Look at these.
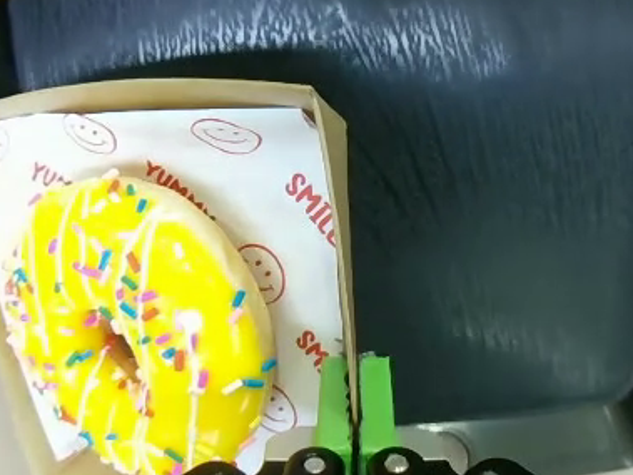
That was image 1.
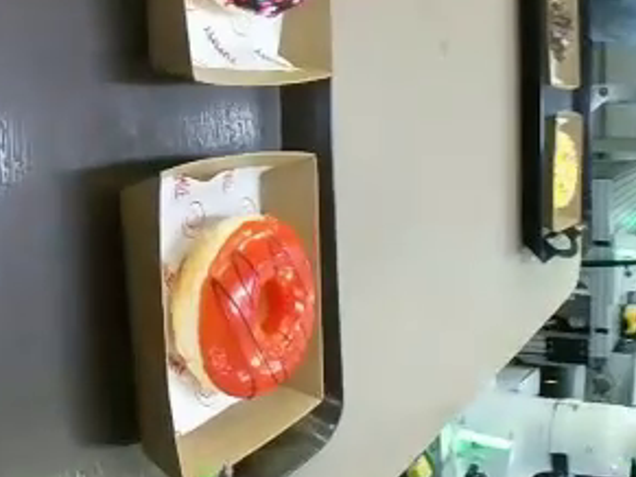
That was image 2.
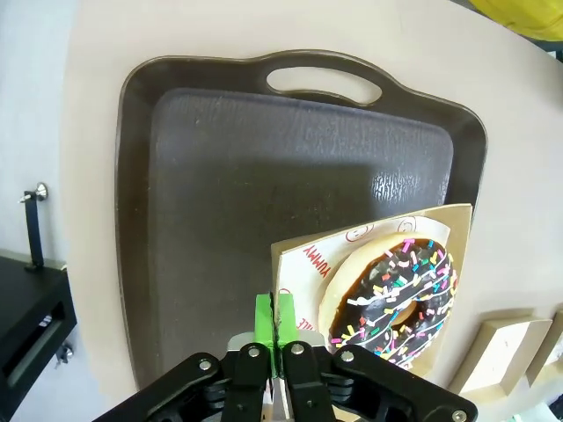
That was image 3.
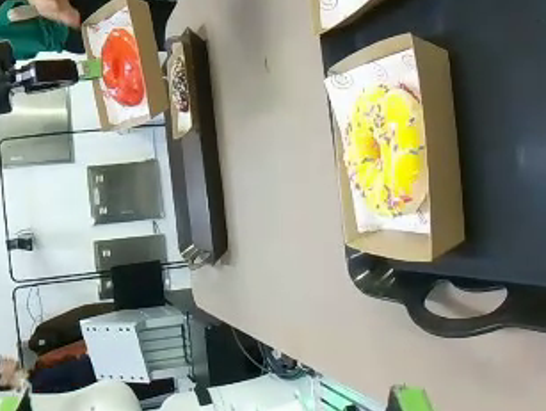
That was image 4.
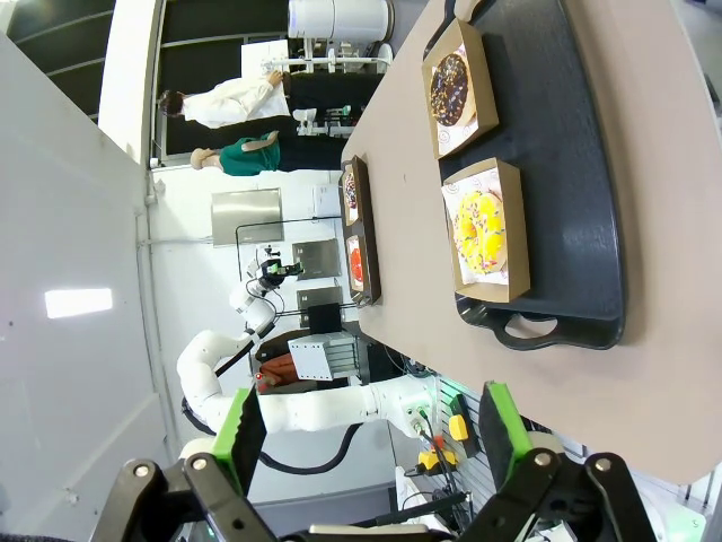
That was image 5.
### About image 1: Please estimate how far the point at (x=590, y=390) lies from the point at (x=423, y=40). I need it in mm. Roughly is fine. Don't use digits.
One hundred sixty-six millimetres.

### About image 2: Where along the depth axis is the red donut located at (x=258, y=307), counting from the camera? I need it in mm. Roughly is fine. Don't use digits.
Three hundred ninety-two millimetres.

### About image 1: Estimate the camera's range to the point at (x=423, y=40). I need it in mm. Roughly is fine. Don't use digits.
One hundred ninety-eight millimetres.

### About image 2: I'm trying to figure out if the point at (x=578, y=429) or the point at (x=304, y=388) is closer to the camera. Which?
The point at (x=304, y=388).

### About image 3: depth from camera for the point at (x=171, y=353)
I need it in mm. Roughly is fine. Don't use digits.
Two hundred eighty-one millimetres.

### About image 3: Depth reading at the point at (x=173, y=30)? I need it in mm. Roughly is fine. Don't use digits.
Two hundred six millimetres.

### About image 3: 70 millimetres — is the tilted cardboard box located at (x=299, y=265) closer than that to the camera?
No.

